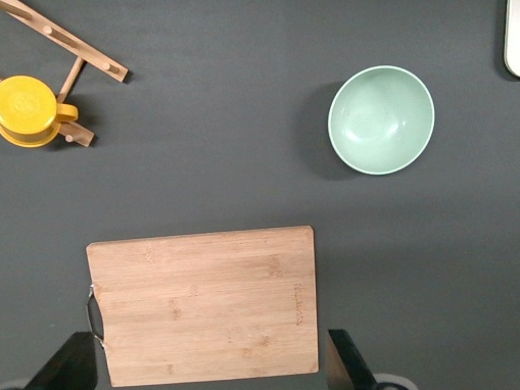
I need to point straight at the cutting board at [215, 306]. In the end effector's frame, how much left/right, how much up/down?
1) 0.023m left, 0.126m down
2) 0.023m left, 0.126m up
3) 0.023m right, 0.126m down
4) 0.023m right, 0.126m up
1)
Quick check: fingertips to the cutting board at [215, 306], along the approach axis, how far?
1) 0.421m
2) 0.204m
1)
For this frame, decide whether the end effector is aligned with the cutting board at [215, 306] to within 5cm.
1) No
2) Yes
1)
